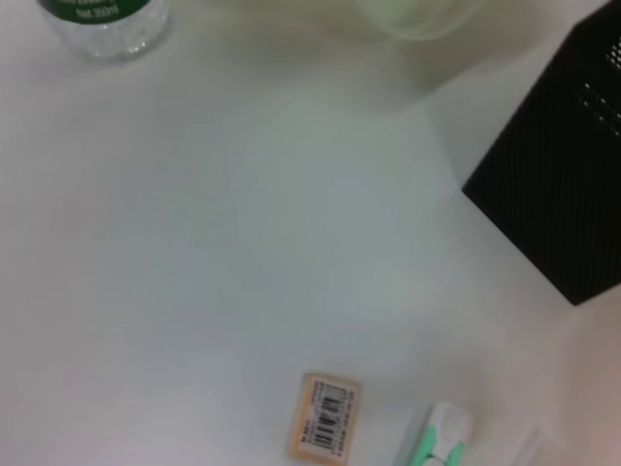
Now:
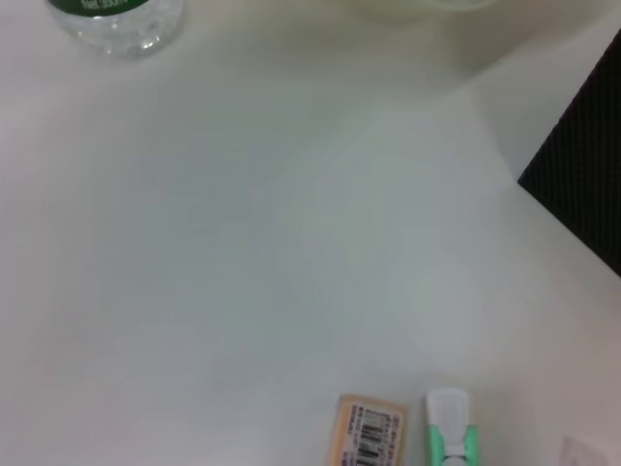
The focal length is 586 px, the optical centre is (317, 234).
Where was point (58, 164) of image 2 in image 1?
[50, 160]
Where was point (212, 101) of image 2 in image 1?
[193, 106]
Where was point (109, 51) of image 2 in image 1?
[96, 55]
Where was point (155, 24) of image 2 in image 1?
[142, 31]
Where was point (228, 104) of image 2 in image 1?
[208, 109]
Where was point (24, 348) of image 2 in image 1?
[21, 327]
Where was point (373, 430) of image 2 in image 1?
[332, 402]
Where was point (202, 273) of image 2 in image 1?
[183, 263]
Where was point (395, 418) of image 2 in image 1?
[351, 392]
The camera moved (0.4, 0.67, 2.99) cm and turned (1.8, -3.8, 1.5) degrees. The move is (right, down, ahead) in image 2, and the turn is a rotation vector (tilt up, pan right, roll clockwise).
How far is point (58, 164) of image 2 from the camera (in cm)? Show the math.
Match in image 1: (50, 160)
Lens distortion: small
With the camera's turn undone = (50, 160) rotated by (-1.8, 3.8, -1.5) degrees = (95, 187)
Disparity in x = 95 - 58 = 37 px
Pixels from centre = 95 - 317 = -222 px
Depth = (focal length * move right - pixels from centre * move ahead) / disparity = (586 * 0.4 - (-222) * 2.99) / 37 = (234.4 - (-663.78)) / 37 = 898.18 / 37 = 24.3 cm
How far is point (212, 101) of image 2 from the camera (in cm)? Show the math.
Match in image 1: (193, 106)
Lens distortion: small
With the camera's turn undone = (193, 106) rotated by (-1.8, 3.8, -1.5) degrees = (231, 129)
Disparity in y = 129 - 101 = 28 px
Pixels from centre = 129 - 234 = -105 px
Depth = (focal length * move down - pixels from centre * move ahead) / disparity = (586 * 0.67 - (-105) * 2.99) / 28 = (392.62 - (-313.95)) / 28 = 706.57 / 28 = 25.2 cm
